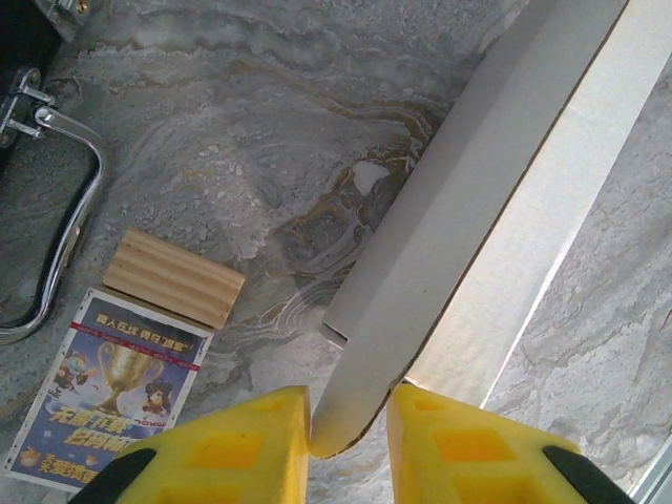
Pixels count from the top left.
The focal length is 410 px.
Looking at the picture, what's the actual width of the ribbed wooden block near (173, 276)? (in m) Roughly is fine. 0.03 m
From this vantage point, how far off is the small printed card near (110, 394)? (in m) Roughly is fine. 0.19 m
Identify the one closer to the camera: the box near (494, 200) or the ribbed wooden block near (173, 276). the box
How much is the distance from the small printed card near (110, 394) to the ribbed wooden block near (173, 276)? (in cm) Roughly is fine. 6 cm
